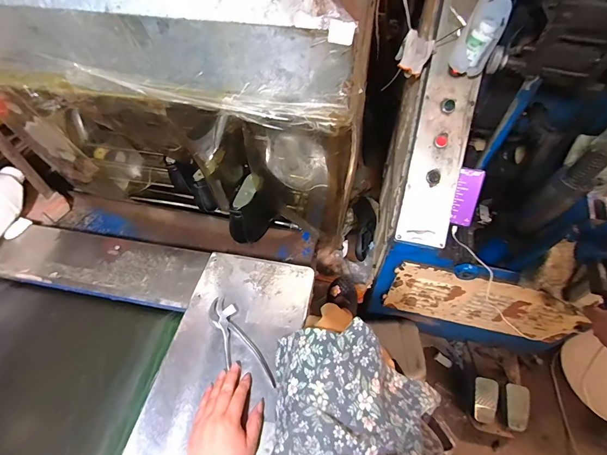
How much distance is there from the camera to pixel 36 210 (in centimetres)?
81.1

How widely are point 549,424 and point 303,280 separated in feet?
3.857

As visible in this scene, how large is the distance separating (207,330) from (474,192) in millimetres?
760

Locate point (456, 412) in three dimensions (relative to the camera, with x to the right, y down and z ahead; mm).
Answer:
(558, 674, 1222)

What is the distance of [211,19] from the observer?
1.413 feet

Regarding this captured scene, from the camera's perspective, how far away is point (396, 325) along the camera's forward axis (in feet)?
3.942

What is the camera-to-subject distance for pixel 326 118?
20.96 inches

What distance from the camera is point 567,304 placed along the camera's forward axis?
88.6cm

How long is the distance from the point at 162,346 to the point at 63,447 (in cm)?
19.5

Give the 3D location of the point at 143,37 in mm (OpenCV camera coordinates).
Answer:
(-224, -267, 471)

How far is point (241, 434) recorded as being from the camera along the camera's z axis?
1.587ft

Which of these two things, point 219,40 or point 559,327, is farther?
point 559,327

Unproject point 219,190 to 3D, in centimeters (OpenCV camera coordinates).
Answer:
(-19.6, -8.7, 78.2)

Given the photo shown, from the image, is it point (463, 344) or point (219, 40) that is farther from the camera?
point (463, 344)

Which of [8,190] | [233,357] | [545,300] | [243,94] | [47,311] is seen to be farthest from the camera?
[545,300]

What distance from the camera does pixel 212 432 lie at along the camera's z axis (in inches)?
18.72

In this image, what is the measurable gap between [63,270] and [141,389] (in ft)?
1.021

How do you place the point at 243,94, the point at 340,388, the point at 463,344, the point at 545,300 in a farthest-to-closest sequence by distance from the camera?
the point at 463,344 > the point at 545,300 > the point at 243,94 > the point at 340,388

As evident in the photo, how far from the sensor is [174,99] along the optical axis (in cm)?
54.0

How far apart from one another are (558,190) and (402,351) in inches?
27.45

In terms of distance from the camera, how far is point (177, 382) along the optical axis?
558 millimetres

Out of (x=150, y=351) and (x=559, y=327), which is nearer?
(x=150, y=351)

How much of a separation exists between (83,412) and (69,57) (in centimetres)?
56.9
